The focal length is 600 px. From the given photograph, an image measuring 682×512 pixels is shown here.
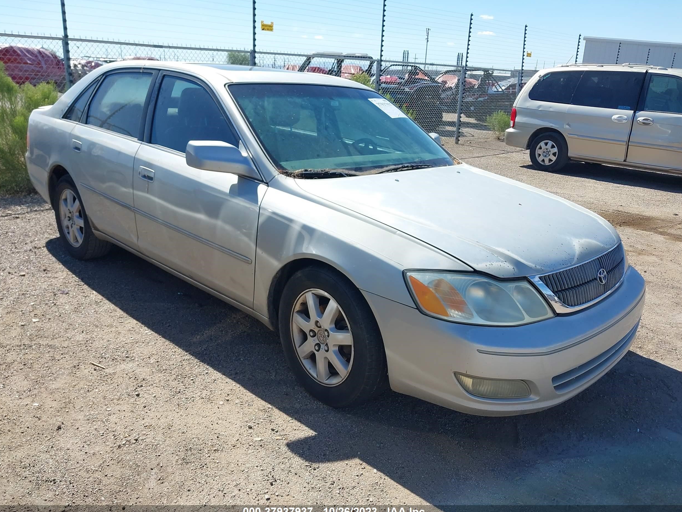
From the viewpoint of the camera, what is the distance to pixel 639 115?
9504mm

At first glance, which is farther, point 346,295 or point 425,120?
point 425,120

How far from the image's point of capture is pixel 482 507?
97.1 inches

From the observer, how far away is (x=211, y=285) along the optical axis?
362cm

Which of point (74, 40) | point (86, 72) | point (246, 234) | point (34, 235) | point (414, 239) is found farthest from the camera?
point (86, 72)

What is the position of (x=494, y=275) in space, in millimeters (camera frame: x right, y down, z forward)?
(662, 83, 2589)

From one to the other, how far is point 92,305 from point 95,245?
77 cm

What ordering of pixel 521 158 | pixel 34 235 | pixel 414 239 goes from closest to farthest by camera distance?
pixel 414 239 < pixel 34 235 < pixel 521 158

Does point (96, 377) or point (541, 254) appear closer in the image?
point (541, 254)

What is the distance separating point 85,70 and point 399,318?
9503 mm

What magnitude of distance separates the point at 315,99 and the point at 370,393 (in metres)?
2.03

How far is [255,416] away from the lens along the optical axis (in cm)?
302

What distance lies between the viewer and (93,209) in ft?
14.7

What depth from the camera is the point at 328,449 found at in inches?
110

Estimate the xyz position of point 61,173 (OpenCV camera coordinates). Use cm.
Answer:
(-231, -68, 494)

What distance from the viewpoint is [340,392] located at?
297 centimetres

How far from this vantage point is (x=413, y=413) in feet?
10.2

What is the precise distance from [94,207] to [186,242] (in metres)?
1.25

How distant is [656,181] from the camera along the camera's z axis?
10425 mm

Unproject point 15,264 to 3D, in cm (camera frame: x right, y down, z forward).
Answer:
(-270, 7, 497)

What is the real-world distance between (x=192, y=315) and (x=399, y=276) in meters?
1.99

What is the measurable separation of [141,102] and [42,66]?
24.2 feet

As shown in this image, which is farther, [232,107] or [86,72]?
[86,72]
